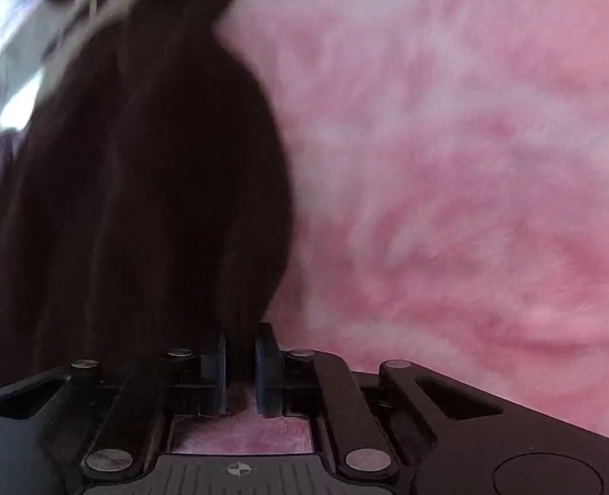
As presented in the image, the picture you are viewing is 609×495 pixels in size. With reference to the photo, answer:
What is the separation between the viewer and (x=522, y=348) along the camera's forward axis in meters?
0.137

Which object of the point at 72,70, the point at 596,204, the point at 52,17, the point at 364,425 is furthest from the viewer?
the point at 52,17

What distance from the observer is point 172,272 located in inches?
7.07

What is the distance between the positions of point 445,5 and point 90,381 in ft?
0.717

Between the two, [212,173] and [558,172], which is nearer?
[558,172]

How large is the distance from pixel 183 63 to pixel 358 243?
13.7 cm

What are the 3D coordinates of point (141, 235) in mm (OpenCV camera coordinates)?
(-73, -5, 188)

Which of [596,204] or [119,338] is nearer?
[596,204]

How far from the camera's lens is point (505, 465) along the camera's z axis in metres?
0.057

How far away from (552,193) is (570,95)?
0.045 m

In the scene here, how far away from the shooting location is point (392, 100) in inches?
7.46

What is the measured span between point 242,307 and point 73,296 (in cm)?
11.8

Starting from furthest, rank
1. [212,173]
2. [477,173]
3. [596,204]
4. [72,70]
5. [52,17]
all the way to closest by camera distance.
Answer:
[52,17] > [72,70] > [212,173] > [477,173] > [596,204]

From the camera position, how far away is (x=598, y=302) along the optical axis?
12.9 cm

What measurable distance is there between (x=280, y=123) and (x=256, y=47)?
6.3 centimetres

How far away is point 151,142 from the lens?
20.6cm

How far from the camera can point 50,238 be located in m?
0.265

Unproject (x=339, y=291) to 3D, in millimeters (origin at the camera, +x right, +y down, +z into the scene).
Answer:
(14, 17, 175)

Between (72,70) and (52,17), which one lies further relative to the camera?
(52,17)

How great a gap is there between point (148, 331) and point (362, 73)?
15.5 cm

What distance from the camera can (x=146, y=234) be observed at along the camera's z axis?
187 millimetres

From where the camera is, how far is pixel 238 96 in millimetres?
220

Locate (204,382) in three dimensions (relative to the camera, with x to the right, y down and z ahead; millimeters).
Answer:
(-21, 30, 92)
